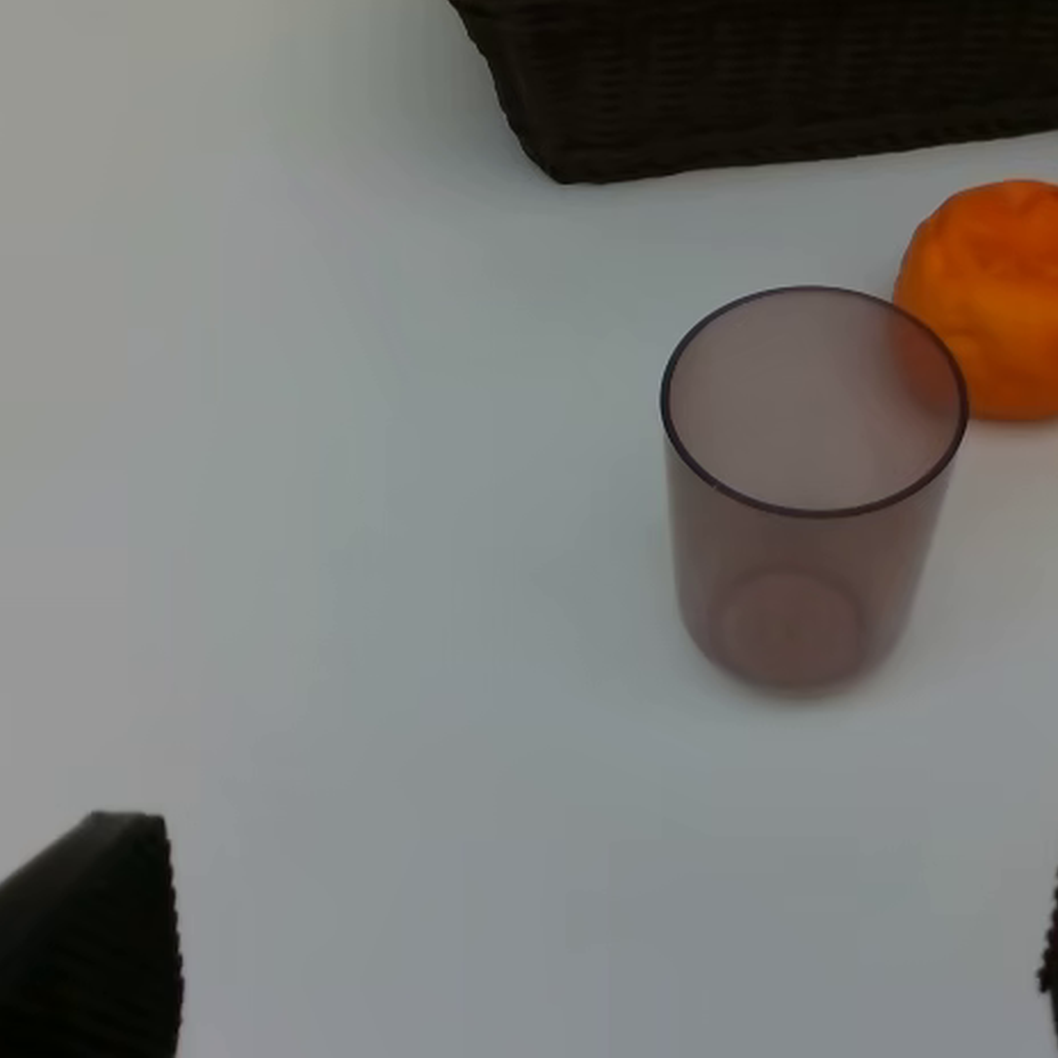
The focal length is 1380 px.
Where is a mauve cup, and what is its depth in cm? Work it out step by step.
Position in the image: (817, 409)
Edges: (731, 671), (848, 292)
Apparent size = √((848 − 731)² + (671 − 292)²) = 397 px
True size ≈ 10.9 cm
Distance = focal length × true size ÷ apparent size = 1380 × 10.9 ÷ 397 = 37.9 cm
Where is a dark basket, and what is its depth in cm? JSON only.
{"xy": [635, 67], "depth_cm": 46.7}
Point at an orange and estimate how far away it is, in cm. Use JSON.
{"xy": [1024, 272], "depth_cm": 41.6}
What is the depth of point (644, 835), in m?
0.37
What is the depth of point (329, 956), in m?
0.36
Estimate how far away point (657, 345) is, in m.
0.47
